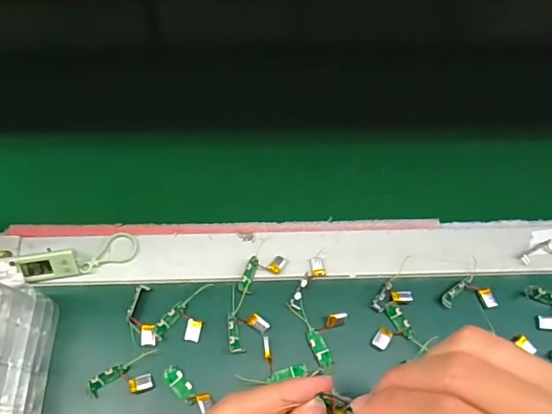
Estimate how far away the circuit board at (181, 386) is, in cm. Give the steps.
Endpoints: (167, 368), (193, 402)
Actual size ≈ 3.0 cm
Size in the image = √((193 - 167)² + (402 - 368)²) = 43 px
Focal length ≈ 460 px
Depth = focal length · actual size / size in the image = 460 · 3.0 / 43 = 32.1 cm
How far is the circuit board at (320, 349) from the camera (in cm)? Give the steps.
Endpoints: (311, 330), (329, 368)
Actual size ≈ 3.0 cm
Size in the image = √((329 - 311)² + (368 - 330)²) = 42 px
Depth = focal length · actual size / size in the image = 460 · 3.0 / 42 = 32.9 cm
